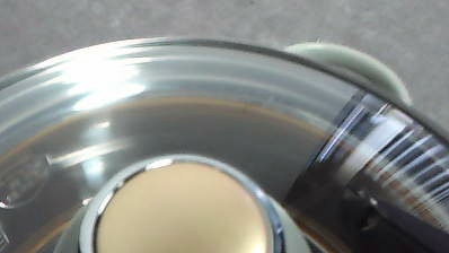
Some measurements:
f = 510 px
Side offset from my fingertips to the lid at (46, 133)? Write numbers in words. Left by five centimetres
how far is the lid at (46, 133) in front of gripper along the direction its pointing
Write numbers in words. Eight centimetres
